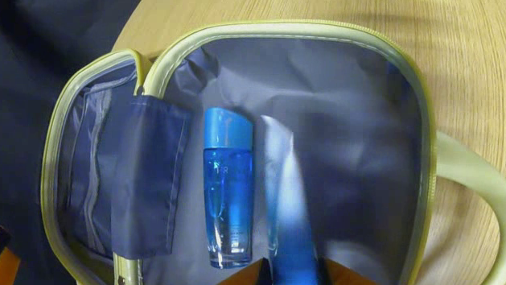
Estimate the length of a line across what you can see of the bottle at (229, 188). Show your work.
Physical span ≈ 4.0 cm
Edges: (204, 188), (254, 188)
Apparent span = 254 − 204 = 50 px
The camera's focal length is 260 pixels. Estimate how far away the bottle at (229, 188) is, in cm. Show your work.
Distance from the camera = focal length × physical span ÷ apparent span = 260 × 4.0 ÷ 50 = 20.8 cm
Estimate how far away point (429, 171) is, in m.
0.12
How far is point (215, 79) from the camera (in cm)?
23.3
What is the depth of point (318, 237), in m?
0.19
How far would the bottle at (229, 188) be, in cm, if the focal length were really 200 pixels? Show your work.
Distance from the camera = focal length × physical span ÷ apparent span = 200 × 4.0 ÷ 50 = 16.0 cm
